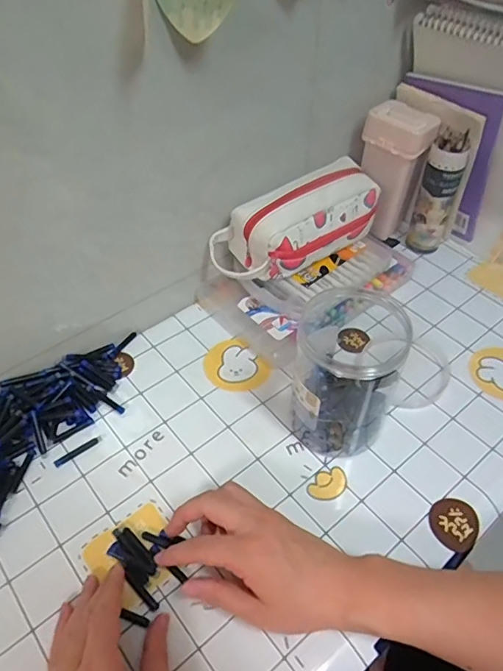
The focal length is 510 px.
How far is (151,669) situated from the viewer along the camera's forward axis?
383 millimetres

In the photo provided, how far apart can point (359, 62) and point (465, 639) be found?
618 mm

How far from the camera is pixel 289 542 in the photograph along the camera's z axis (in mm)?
409

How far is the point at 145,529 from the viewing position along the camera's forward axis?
47.5cm

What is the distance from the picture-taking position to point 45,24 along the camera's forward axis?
0.383 meters

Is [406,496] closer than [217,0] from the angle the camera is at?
No

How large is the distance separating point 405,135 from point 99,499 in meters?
0.558

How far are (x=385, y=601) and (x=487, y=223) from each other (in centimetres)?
55.9

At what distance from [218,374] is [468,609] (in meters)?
0.339

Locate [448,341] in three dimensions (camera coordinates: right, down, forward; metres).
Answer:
(0.248, 0.007, 0.645)

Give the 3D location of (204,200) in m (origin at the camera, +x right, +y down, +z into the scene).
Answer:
(-0.056, -0.161, 0.609)

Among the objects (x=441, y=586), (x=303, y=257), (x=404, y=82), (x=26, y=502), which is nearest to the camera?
(x=441, y=586)

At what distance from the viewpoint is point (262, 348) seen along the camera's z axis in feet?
2.003

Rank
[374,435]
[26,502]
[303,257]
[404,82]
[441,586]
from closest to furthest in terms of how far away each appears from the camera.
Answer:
[441,586] → [26,502] → [374,435] → [303,257] → [404,82]

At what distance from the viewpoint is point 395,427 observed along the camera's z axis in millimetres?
558

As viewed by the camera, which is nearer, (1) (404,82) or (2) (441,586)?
(2) (441,586)

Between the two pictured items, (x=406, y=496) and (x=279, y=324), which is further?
(x=279, y=324)

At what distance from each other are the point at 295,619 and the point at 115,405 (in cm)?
29.0

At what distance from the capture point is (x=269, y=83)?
568 millimetres

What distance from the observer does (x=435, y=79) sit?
668mm

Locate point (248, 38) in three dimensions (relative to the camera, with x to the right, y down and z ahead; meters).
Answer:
(-0.003, -0.297, 0.512)

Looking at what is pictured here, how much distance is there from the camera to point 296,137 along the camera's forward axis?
652mm

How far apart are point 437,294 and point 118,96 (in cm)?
47.8
